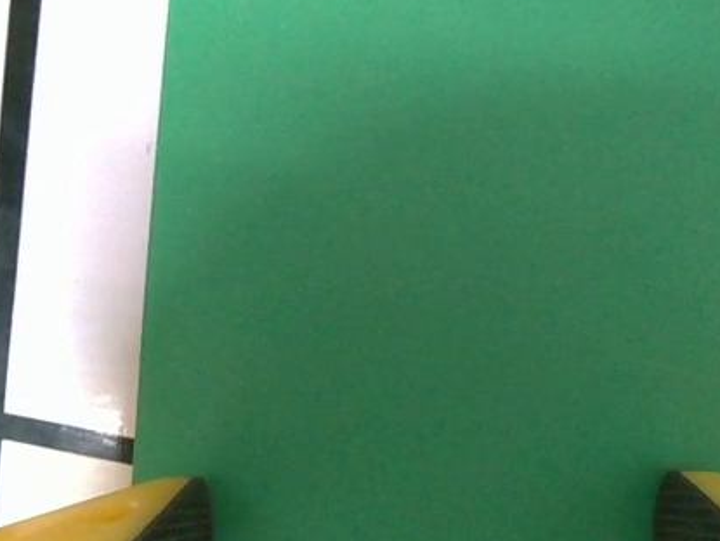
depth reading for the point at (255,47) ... 85mm
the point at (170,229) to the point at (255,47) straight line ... 26mm
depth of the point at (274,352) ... 93mm
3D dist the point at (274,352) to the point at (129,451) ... 26mm
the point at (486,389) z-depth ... 90mm
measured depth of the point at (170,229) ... 91mm
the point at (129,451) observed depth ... 98mm
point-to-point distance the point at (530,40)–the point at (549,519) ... 63mm
